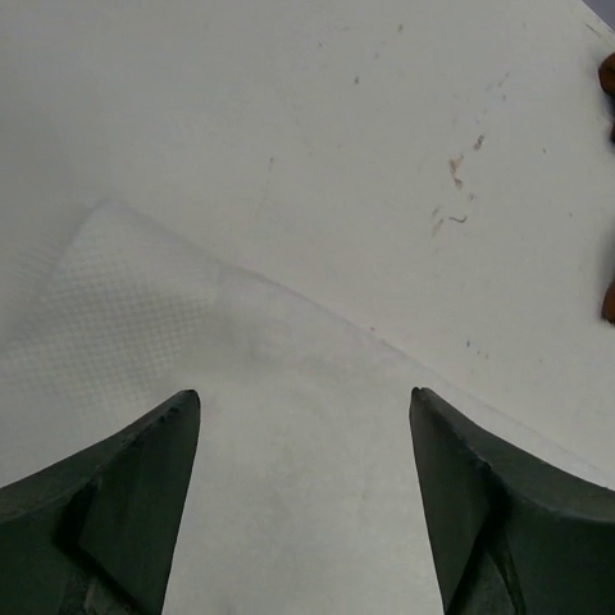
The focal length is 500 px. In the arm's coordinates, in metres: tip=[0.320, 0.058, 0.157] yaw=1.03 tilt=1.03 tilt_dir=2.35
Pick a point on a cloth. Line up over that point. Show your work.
Cloth: at (304, 522)
Going straight down, the gripper lands at: (216, 386)
Offset right in the picture ~ 0.052 m
Offset up in the picture ~ -0.079 m
Picture right, in the arm's axes = (cos(yaw), sin(yaw)) = (cos(1.03), sin(1.03)) = (0.515, 0.857)
Picture up, in the arm's axes = (-sin(yaw), cos(yaw)) = (-0.857, 0.515)
Move = offset right * picture right + offset up * picture up = 0.052 * (0.515, 0.857) + (-0.079) * (-0.857, 0.515) = (0.094, 0.004) m
Goal = tip + move = (0.320, 0.058) + (0.094, 0.004) = (0.414, 0.062) m
Length of the move = sqrt(0.094**2 + 0.004**2) = 0.094 m
Lined up before the move (within 0.02 m)? 0.094 >= 0.02, so no
